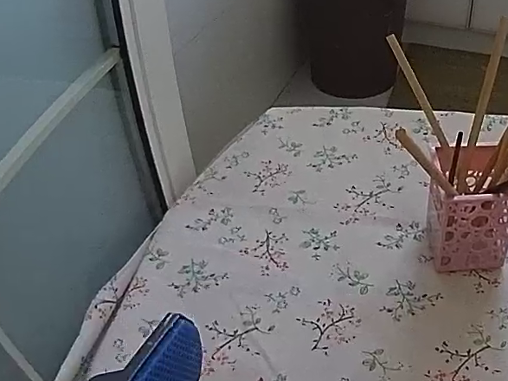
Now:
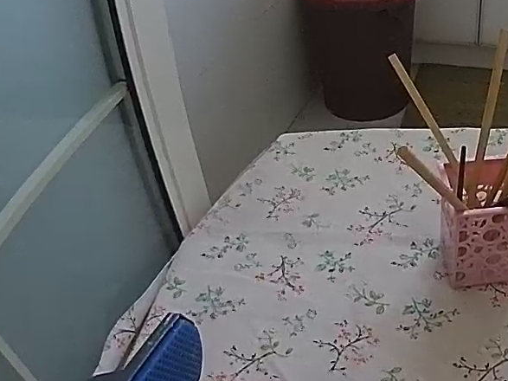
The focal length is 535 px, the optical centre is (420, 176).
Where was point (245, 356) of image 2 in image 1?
[227, 331]
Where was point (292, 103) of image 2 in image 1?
[279, 75]
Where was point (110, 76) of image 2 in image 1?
[104, 41]
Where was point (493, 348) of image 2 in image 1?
[475, 334]
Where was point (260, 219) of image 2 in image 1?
[245, 193]
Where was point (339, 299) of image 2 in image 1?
[323, 277]
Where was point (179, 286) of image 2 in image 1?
[162, 257]
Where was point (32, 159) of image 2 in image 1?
[21, 123]
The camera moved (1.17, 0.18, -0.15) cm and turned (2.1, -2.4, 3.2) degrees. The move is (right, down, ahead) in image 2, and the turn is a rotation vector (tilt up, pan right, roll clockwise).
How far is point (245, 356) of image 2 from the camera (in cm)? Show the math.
Match in image 1: (227, 331)
Lens distortion: too large to triangulate
Estimated depth ~ 43.7 cm
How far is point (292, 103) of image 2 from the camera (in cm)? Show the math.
Match in image 1: (279, 75)
Lens distortion: too large to triangulate
Estimated depth ~ 117.2 cm
